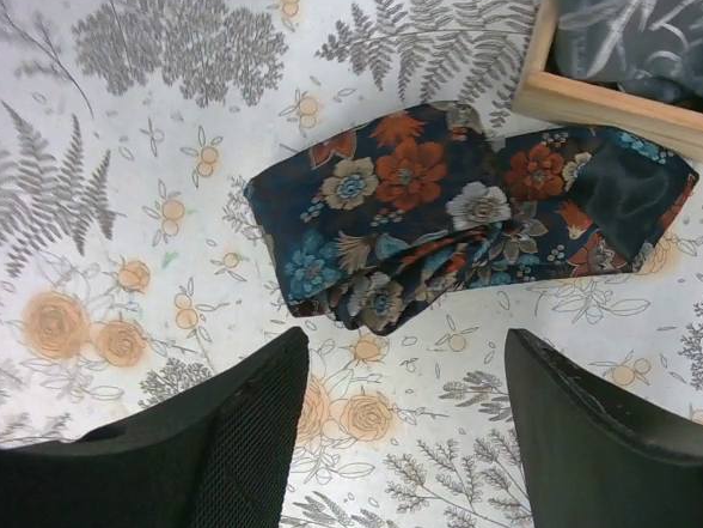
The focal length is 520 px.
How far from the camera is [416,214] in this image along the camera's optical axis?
213 millimetres

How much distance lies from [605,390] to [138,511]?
7.8 cm

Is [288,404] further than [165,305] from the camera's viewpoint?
No

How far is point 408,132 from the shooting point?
0.220m

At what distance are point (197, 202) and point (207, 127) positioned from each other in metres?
0.041

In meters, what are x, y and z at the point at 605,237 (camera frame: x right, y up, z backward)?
(0.126, 0.013, -0.244)

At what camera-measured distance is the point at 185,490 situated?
0.232 ft

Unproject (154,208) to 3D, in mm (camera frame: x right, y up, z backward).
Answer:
(-108, 30, -302)

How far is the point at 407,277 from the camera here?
0.726 feet

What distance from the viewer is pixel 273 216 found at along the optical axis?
23.9 centimetres

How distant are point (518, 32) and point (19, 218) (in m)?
0.296

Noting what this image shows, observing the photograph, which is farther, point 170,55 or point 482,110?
point 170,55

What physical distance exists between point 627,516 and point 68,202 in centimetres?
32.3

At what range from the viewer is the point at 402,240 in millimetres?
210

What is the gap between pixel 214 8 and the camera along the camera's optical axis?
29.1 cm

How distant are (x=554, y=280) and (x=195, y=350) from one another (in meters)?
0.201

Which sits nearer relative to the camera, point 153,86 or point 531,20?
point 531,20

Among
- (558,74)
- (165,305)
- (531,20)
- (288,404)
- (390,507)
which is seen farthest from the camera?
(165,305)

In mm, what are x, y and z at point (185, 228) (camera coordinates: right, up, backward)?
(-91, 20, -299)

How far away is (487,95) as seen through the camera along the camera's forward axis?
265mm

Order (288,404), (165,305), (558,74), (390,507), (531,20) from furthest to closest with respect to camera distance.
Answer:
(165,305), (390,507), (531,20), (558,74), (288,404)

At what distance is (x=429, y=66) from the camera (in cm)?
27.1

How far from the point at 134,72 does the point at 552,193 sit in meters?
0.236
